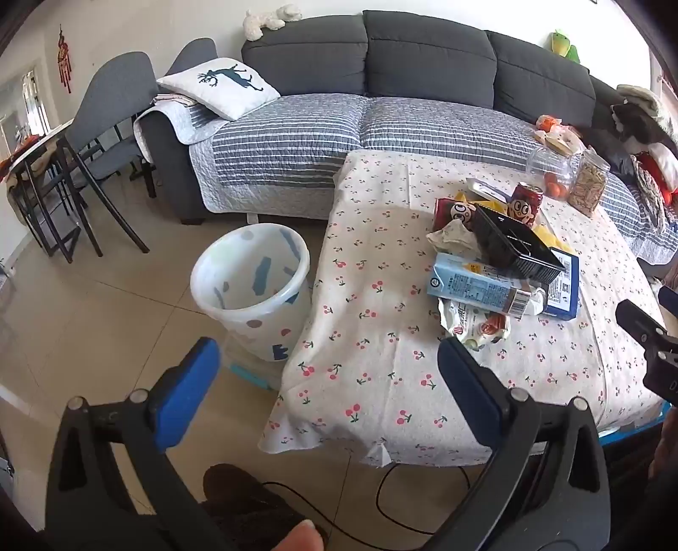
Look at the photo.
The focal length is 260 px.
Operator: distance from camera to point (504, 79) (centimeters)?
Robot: 72.0 centimeters.
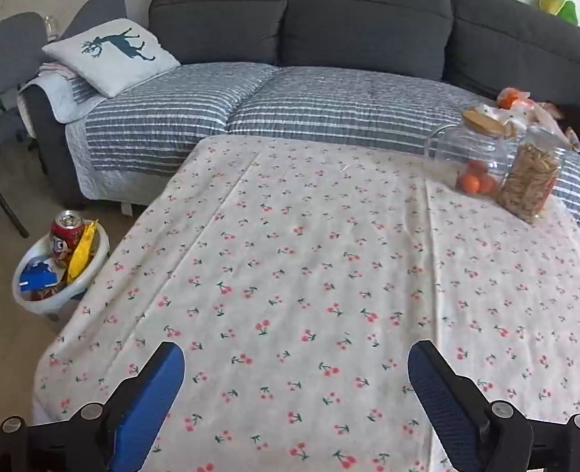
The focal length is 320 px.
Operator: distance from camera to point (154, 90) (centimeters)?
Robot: 77.5 centimeters.
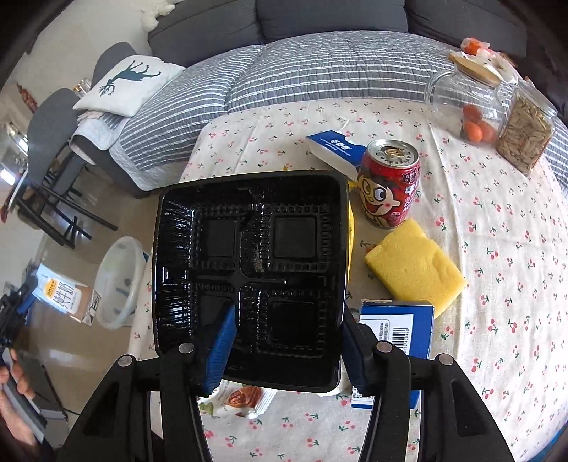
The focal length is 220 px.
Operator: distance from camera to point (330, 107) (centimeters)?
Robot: 31.9 centimeters.
